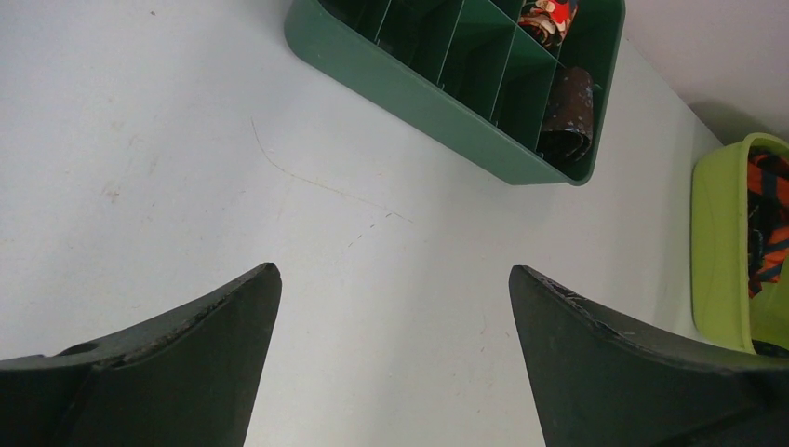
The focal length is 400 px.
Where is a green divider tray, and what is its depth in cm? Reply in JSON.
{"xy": [439, 58], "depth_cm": 32.3}
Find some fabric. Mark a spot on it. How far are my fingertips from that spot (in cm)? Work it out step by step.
Where the fingertips would meet: at (390, 272), depth: about 14.9 cm
Fabric: at (549, 33), depth: about 37.4 cm
Ahead = object depth - fingertip depth = 37.4 - 14.9 = 22.5 cm
Right of the fingertips: about 14.6 cm
Down from the fingertips: about -19.8 cm
Distance = sqrt(ahead^2 + right^2 + down^2) = sqrt(22.5^2 + 14.6^2 + (-19.8)^2) = 33.3 cm
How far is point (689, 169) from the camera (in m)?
0.659
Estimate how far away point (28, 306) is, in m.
0.237
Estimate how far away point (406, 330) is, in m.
0.370
